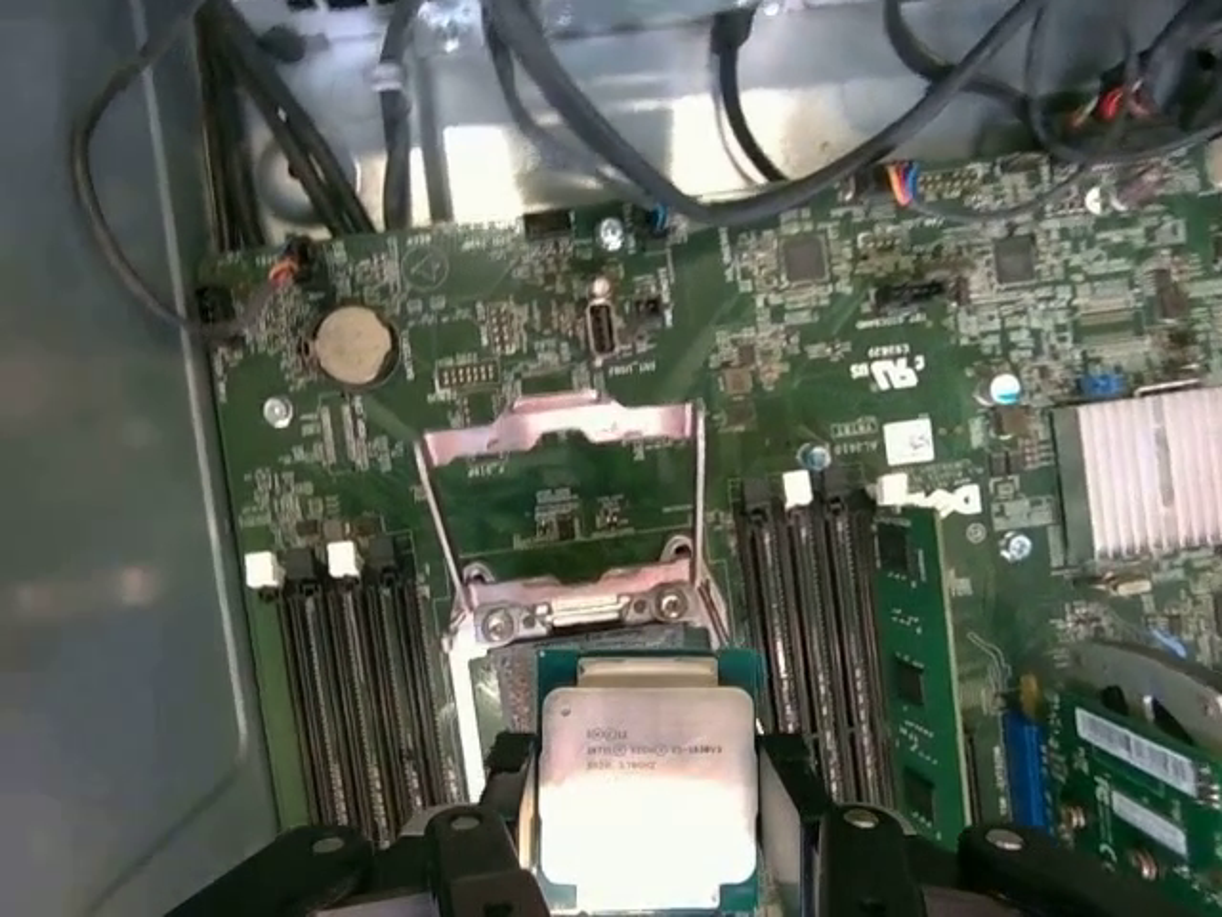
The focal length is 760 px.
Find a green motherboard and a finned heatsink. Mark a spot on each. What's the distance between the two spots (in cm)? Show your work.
Green motherboard: pixel (863, 344), depth ≈ 20.7 cm
Finned heatsink: pixel (1138, 459), depth ≈ 20.0 cm
Difference across the image ≈ 7.8 cm
Depth difference = 20.7 - 20.0 = 0.7 cm
Straight-line distance = √(difference across the image² + depth difference²) = √(7.8² + 0.7²) = 7.8 cm
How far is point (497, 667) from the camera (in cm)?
20.2
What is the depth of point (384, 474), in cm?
20.4
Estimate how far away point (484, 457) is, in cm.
20.4
